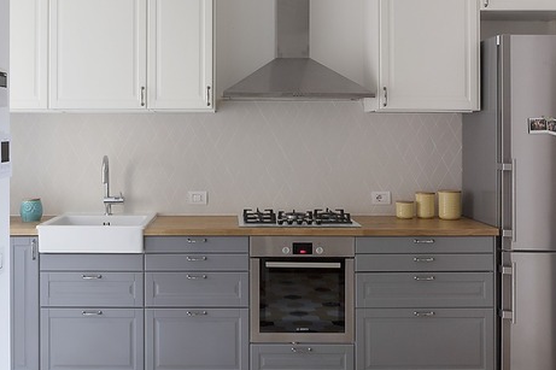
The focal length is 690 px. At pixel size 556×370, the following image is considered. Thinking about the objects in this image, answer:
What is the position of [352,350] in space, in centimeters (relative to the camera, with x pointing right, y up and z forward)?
(41, -92, 383)

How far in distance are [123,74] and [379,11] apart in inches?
60.4

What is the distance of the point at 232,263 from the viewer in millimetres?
3817

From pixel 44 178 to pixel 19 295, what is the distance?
2.97ft

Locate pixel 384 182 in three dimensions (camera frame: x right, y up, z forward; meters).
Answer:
(0.69, 0.02, 4.47)

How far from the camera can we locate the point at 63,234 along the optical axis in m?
3.77

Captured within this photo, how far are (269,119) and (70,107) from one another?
1220mm

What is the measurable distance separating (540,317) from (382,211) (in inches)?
46.2

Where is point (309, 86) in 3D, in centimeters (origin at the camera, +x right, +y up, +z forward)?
(18, 57, 399)

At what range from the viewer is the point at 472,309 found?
3839 millimetres

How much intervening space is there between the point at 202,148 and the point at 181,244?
0.84 meters

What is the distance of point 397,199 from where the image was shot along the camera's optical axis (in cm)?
448

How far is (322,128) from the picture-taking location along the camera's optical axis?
4.45 m

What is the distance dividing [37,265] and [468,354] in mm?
2428

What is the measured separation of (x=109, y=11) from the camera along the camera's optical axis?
158 inches

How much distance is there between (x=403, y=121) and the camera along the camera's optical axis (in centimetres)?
447

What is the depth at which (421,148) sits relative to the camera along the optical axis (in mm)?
4467

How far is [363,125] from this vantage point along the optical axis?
4.46m
